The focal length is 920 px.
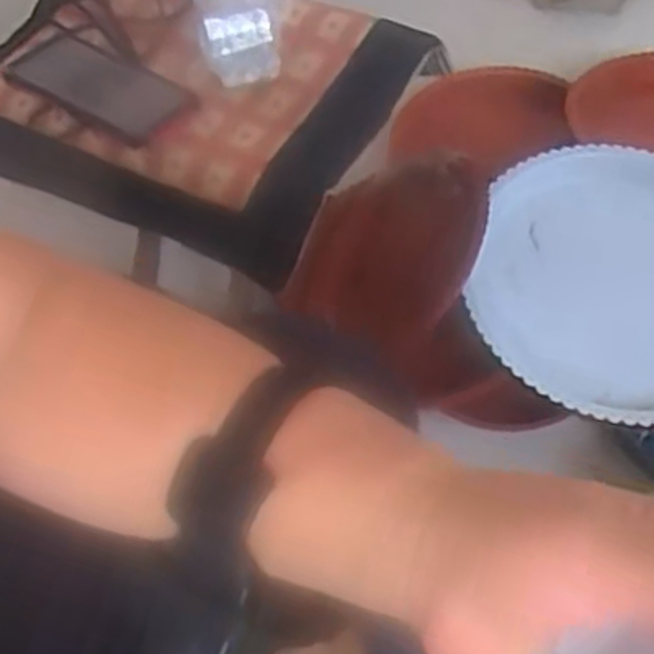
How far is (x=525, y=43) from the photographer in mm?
1229

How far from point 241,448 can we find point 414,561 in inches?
3.01

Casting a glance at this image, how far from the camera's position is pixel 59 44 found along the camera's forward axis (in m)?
0.797

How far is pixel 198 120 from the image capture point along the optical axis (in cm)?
73.4

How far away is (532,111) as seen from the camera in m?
1.093

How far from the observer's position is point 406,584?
1.003 feet

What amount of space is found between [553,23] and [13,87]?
28.96 inches

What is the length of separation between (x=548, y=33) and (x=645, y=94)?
179mm

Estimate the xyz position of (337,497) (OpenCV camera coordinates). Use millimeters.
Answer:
(4, 59, 314)

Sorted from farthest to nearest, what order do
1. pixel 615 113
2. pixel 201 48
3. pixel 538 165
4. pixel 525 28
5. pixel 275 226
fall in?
pixel 525 28
pixel 615 113
pixel 538 165
pixel 201 48
pixel 275 226

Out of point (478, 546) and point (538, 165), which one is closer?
point (478, 546)

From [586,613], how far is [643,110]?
0.954 meters

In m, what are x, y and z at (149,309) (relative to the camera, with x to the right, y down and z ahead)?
(-0.071, -0.007, 0.366)

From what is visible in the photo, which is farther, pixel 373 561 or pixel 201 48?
pixel 201 48

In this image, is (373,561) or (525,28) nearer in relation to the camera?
(373,561)

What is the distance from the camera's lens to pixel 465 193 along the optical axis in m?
0.877

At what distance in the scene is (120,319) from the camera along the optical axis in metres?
0.355

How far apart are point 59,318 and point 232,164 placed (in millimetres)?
398

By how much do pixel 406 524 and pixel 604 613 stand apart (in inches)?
2.69

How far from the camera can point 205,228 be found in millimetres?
709

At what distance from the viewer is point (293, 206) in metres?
0.718

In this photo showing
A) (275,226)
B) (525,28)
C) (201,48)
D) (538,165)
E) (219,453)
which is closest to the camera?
(219,453)

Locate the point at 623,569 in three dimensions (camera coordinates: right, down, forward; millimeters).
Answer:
(83, 68, 259)
